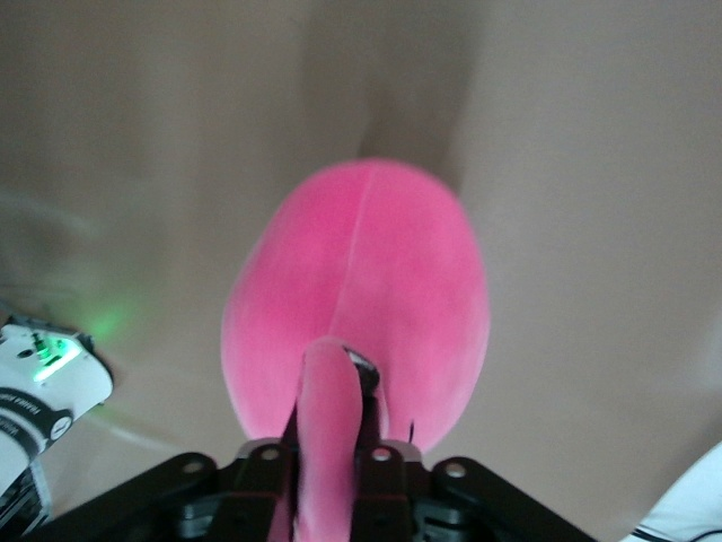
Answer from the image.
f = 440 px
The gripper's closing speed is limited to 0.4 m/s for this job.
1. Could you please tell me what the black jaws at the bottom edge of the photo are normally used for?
They are normally used for gripping and holding objects.
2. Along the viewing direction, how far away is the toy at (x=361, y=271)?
165 mm
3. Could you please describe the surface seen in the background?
A plain, pale beige surface
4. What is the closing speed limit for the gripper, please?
The gripper's closing speed limit is 0.4 m/s.
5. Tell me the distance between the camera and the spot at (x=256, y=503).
92 mm
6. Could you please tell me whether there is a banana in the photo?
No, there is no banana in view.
